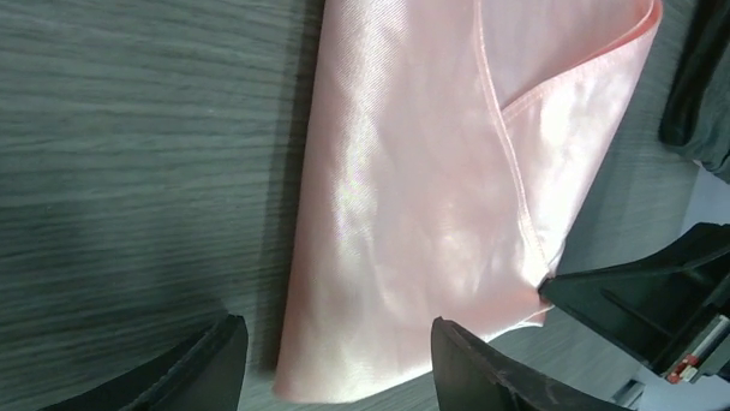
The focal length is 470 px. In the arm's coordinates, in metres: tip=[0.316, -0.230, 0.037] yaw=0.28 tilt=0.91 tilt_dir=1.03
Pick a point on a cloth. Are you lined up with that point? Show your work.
Cloth: at (472, 100)
Where the gripper would land if lowered vertically: (294, 310)
Error right in the picture ≈ 0.098 m
Error up in the picture ≈ 0.073 m
Picture right, in the arm's axes = (cos(yaw), sin(yaw)) = (cos(0.28), sin(0.28)) = (0.961, 0.276)
Picture up, in the arm's axes = (-sin(yaw), cos(yaw)) = (-0.276, 0.961)
Move = error right · picture right + error up · picture up = 0.098 · (0.961, 0.276) + 0.073 · (-0.276, 0.961) = (0.074, 0.097) m
Goal = tip + move = (0.316, -0.230) + (0.074, 0.097) = (0.390, -0.133) m
Length of the move = √(0.074² + 0.097²) = 0.122 m
Lined up (within 0.02 m)? 0.122 ≥ 0.02, so no
